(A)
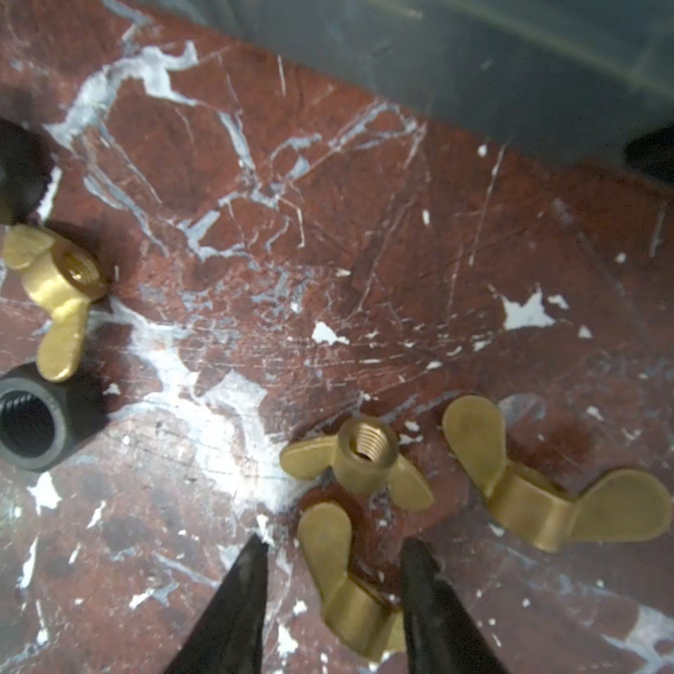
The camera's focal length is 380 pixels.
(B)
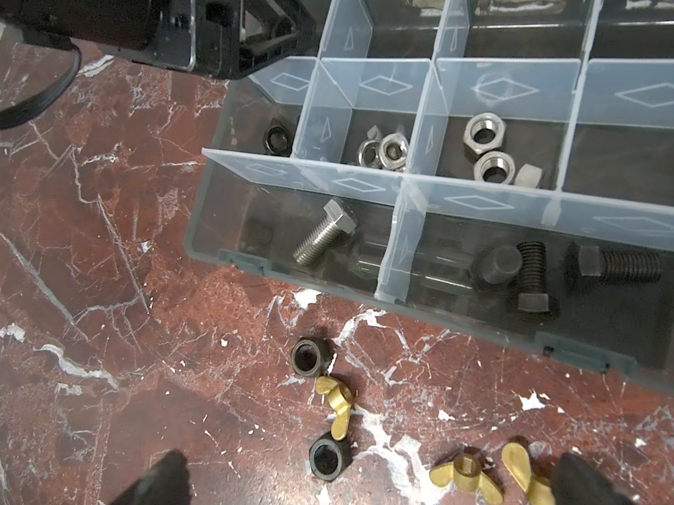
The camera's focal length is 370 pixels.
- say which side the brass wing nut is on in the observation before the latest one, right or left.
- right
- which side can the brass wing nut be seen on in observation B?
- right
